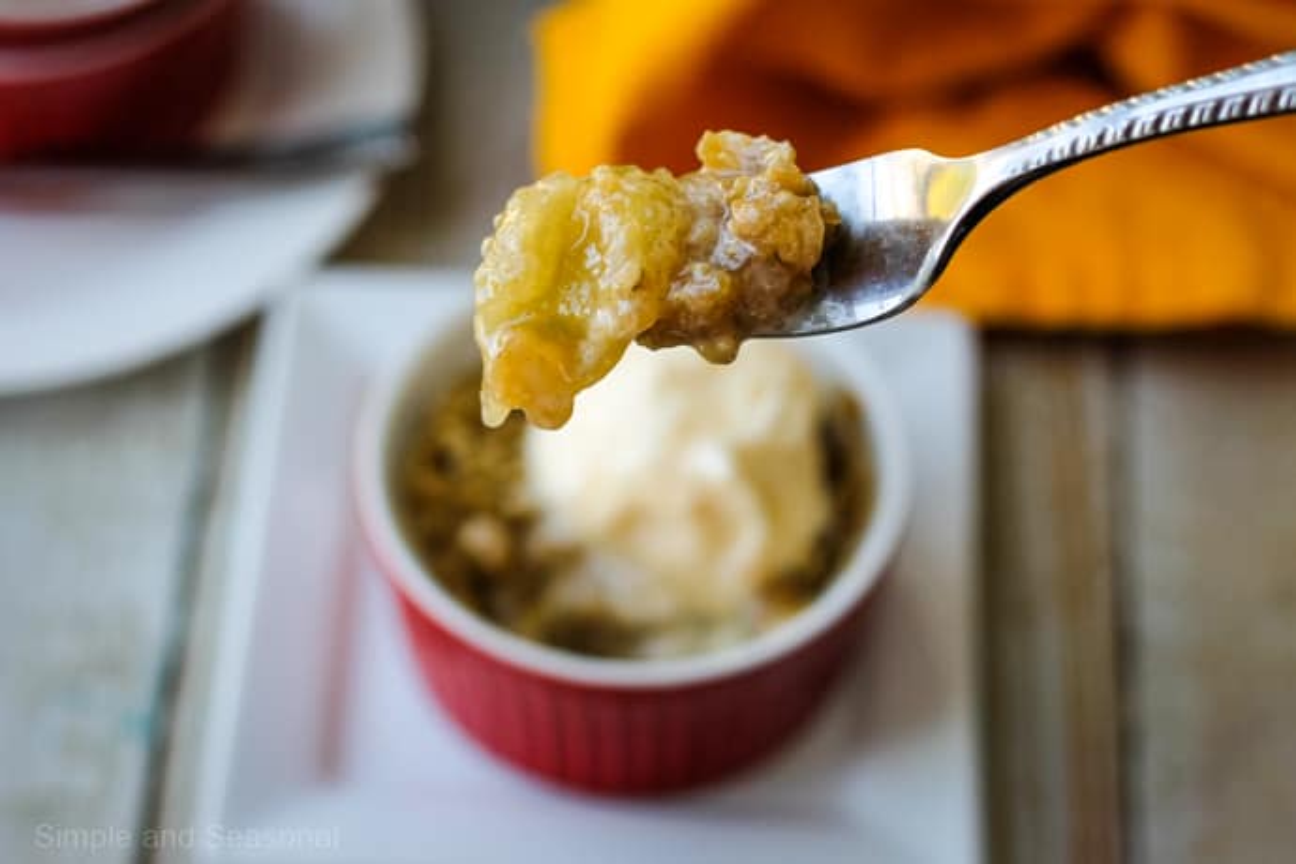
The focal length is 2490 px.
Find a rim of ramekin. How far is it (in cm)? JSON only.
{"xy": [637, 669], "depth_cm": 39.2}
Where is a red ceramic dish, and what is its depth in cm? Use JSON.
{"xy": [624, 695], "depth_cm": 39.5}
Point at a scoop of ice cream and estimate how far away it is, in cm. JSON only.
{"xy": [686, 481], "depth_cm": 41.2}
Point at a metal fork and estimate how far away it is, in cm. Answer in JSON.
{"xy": [972, 186], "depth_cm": 31.7}
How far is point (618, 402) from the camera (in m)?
0.42
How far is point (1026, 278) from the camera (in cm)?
50.2
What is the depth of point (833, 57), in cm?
51.7
